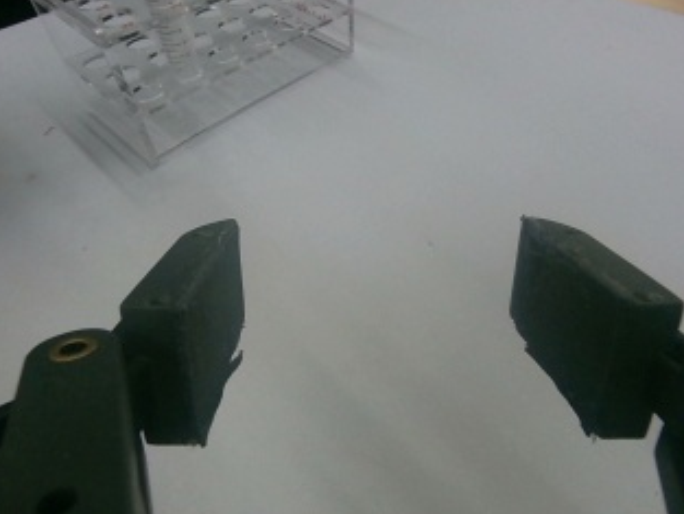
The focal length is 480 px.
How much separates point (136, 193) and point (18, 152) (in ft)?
0.289

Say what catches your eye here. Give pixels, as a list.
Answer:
- clear rack (210, 51)

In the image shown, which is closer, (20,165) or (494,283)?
(494,283)

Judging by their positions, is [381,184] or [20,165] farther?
[20,165]

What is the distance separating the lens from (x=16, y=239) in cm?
23.1

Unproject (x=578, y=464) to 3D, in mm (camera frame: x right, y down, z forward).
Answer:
(78, 68, 155)

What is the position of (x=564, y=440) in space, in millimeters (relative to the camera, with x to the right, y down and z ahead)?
(76, 62, 160)

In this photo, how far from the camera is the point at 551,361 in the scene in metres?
0.088

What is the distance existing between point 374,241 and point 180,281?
14.7 cm

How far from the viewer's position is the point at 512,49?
1.030 feet

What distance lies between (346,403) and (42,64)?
32.4cm

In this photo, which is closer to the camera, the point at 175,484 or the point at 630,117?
the point at 175,484

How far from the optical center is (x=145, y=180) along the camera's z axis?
0.826ft

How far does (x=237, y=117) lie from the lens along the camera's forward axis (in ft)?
0.923

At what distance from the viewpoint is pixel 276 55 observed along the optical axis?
31.6 cm

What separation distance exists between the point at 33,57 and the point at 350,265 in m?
0.295

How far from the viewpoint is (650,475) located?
0.151 meters

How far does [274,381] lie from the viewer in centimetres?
17.9
